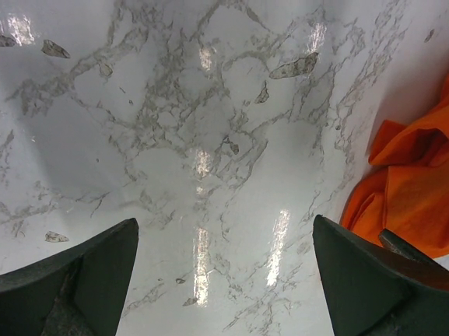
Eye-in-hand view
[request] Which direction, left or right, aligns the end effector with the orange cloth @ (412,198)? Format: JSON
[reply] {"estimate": "right"}
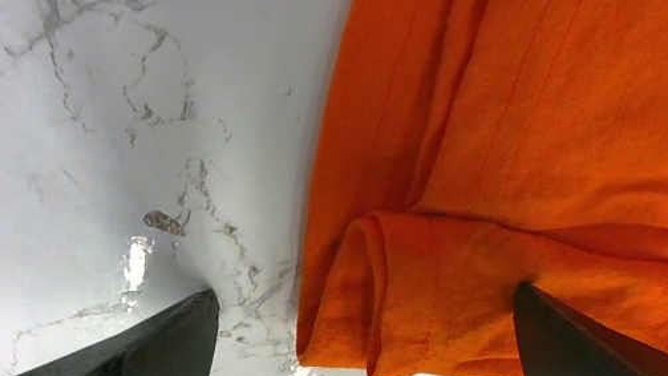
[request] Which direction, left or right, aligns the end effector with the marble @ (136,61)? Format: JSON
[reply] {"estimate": "left"}
